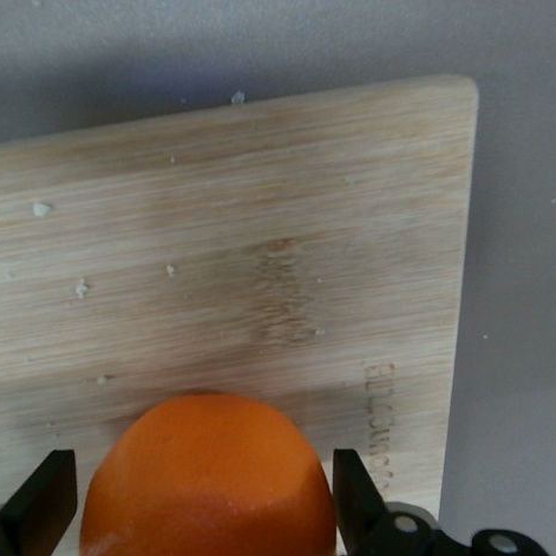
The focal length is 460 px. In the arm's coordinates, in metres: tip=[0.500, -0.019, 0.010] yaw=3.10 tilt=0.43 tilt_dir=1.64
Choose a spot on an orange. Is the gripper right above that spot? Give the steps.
Orange: at (207, 471)
Spot straight below the gripper: (205, 460)
Error right in the picture: about 0.001 m
Error up in the picture: about 0.037 m (measured in the arm's xy plane; from this camera angle, the point appears below the landing spot)
Picture right, in the arm's axes = (cos(yaw), sin(yaw)) = (cos(3.10), sin(3.10)) = (-0.999, 0.042)
Picture up, in the arm's axes = (-sin(yaw), cos(yaw)) = (-0.042, -0.999)
Move = error right * picture right + error up * picture up = 0.001 * (-0.999, 0.042) + 0.037 * (-0.042, -0.999) = (-0.003, -0.037) m
New position = tip + move = (0.500, -0.019) + (-0.003, -0.037) = (0.497, -0.056) m
Distance to move = sqrt((-0.003)^2 + (-0.037)^2) = 0.037 m
Lined up (within 0.02 m)? 0.037 >= 0.02, so no
